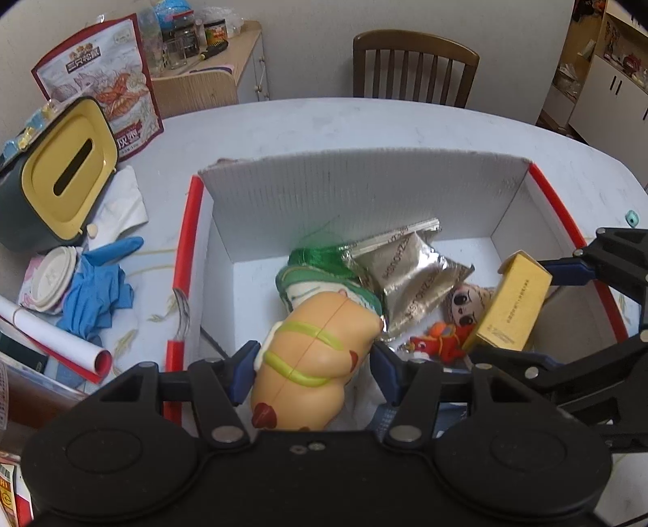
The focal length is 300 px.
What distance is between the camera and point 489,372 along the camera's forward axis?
8.5cm

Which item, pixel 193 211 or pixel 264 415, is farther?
pixel 193 211

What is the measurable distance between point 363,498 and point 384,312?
0.629 ft

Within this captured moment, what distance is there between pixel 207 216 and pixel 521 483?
0.669 feet

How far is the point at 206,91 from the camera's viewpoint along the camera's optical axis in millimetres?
426

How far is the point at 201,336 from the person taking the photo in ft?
0.528

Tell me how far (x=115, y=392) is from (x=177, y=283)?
8.0cm

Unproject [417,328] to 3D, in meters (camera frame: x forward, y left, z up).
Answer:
(0.236, -0.082, -0.042)

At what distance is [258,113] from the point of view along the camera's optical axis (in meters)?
0.424

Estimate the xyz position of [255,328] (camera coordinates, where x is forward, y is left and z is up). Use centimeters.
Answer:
(24.0, 5.1, -4.2)

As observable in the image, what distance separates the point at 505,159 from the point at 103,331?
394 mm

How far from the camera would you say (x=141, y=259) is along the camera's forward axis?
280 mm

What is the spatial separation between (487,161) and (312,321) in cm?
19.5

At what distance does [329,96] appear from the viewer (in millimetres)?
1007

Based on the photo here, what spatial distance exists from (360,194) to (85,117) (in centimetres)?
35.7

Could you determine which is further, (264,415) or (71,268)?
(71,268)

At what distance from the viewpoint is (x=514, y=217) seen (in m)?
0.240

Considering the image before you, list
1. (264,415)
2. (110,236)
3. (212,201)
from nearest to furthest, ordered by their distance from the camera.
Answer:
(264,415) < (212,201) < (110,236)

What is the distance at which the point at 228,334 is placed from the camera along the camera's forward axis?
21.8 cm

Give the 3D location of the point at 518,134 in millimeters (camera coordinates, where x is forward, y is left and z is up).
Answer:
(418, -367, 261)

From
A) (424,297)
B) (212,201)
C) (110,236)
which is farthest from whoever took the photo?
(110,236)

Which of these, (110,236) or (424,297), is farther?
(110,236)

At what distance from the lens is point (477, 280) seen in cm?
26.0
